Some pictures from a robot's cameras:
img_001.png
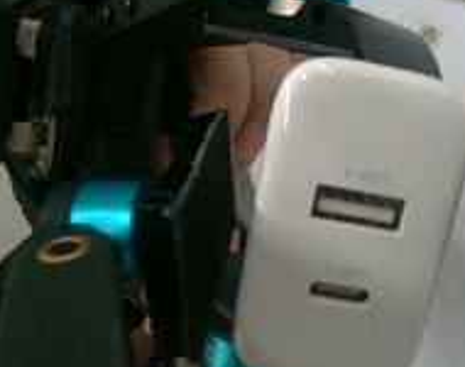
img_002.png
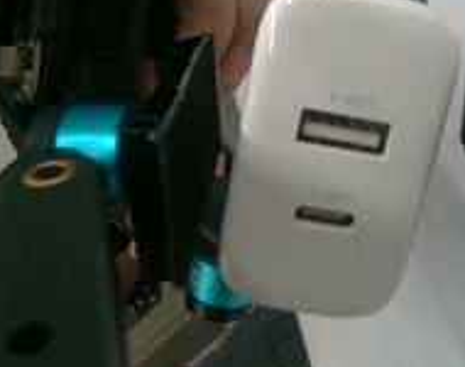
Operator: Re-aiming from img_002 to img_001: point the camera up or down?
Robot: up
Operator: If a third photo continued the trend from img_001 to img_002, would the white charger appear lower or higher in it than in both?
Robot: higher
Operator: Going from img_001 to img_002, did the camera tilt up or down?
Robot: down
